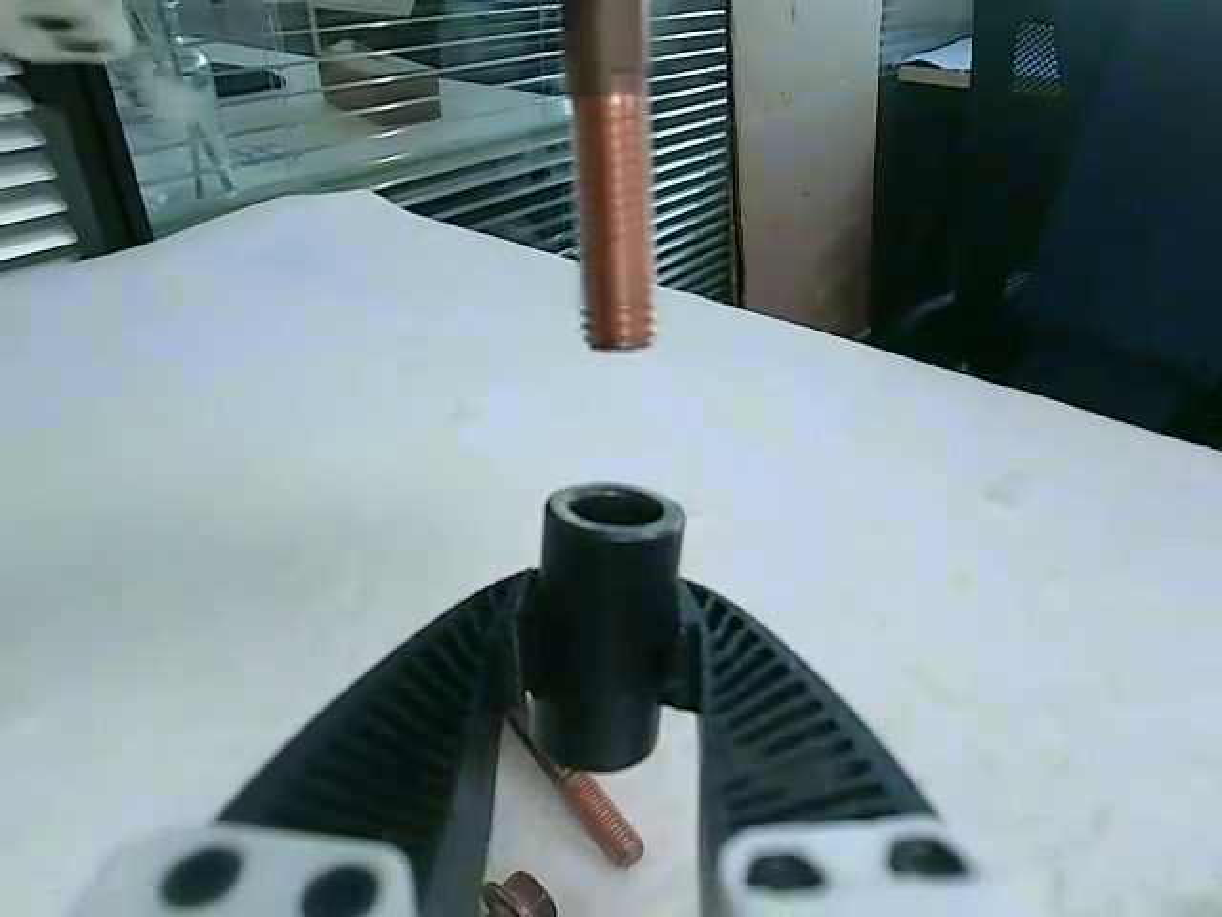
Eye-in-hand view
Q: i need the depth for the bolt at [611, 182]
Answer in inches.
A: Maybe 4.1 inches.
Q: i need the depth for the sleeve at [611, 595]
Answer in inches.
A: Maybe 4.6 inches.
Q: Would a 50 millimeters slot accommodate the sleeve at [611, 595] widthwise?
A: yes
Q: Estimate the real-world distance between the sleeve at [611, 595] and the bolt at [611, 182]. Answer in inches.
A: They're about 2.1 inches apart.
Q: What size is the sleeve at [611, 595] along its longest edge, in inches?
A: Roughly 1.7 inches.
